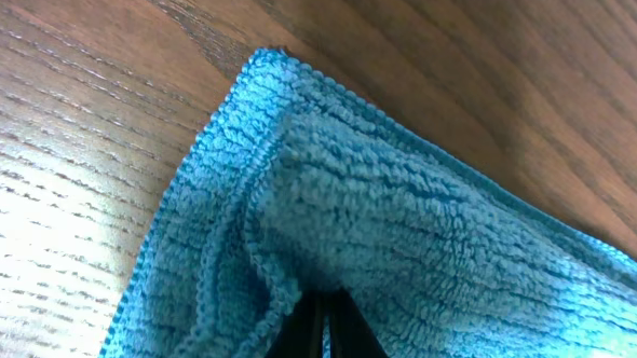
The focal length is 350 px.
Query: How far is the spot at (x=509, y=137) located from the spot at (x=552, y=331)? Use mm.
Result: It comes to 68 mm.
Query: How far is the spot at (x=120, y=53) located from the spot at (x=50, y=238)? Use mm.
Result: It comes to 44 mm.
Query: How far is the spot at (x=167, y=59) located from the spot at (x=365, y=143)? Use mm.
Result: It comes to 50 mm.
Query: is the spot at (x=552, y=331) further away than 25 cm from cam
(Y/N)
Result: N
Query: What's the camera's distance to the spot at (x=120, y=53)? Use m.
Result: It's roughly 0.074 m from the lens.
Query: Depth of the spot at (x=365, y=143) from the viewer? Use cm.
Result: The camera is 8.9 cm from the spot at (x=365, y=143).
